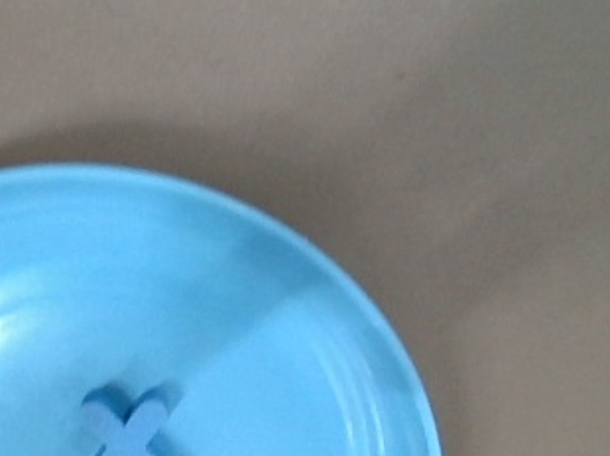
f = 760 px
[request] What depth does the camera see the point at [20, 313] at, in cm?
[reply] 20.5 centimetres
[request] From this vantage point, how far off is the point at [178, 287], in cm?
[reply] 20.8 centimetres
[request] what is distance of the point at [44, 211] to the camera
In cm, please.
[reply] 19.3 centimetres
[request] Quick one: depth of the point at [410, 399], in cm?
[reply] 20.9 centimetres
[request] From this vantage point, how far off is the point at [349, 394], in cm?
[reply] 21.5 centimetres
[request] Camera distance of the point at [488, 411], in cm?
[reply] 23.9 centimetres
